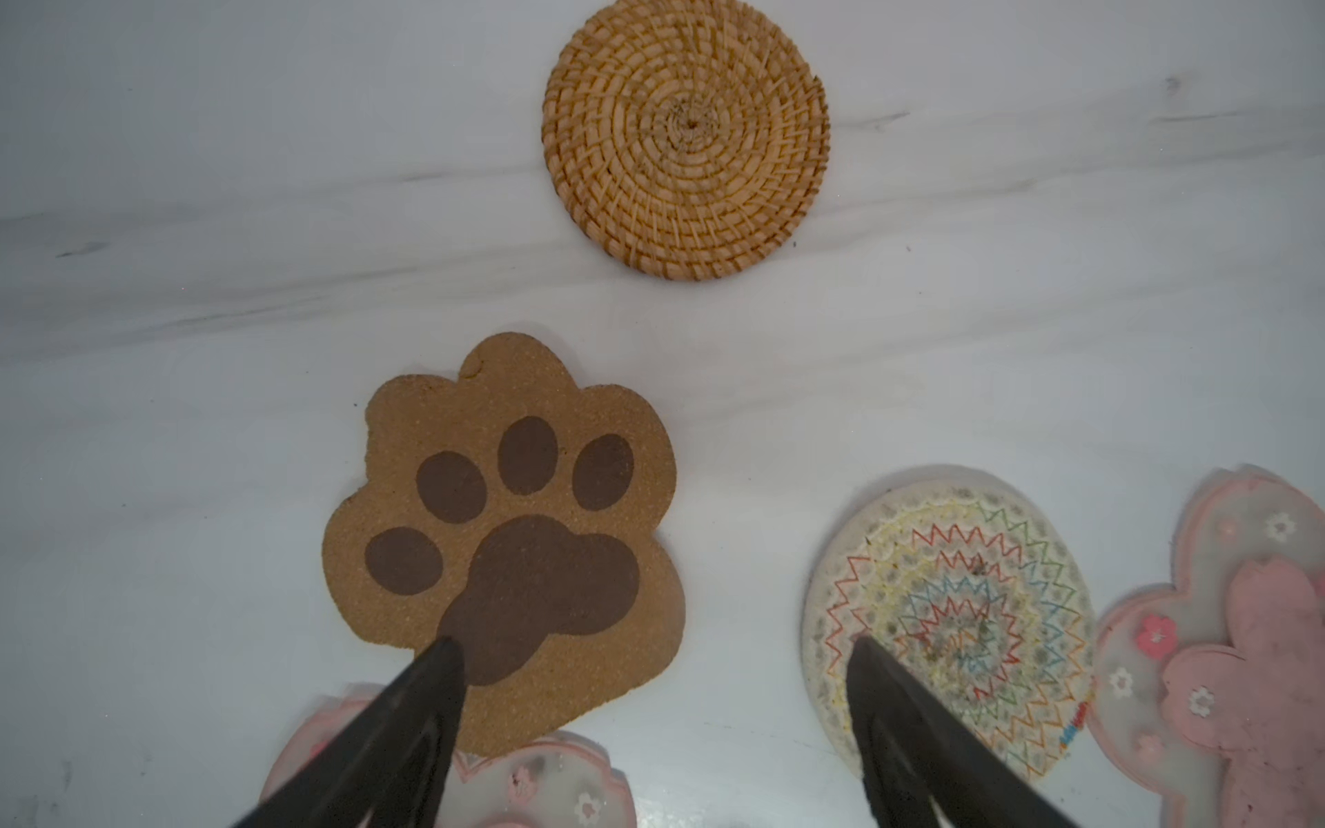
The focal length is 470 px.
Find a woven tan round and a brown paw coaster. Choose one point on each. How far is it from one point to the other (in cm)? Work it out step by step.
Woven tan round: pixel (683, 105), depth ≈ 17.4 cm
Brown paw coaster: pixel (494, 544), depth ≈ 15.6 cm
Offset across the image ≈ 16.2 cm
Depth offset = 17.4 − 15.6 = 1.8 cm
Total distance = √(offset across the image² + depth offset²) = √(16.2² + 1.8²) = 16.3 cm
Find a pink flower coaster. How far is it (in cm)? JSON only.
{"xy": [1208, 714], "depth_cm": 16.8}
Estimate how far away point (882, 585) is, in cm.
16.1
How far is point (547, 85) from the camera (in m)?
0.173
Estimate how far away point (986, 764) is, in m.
0.063
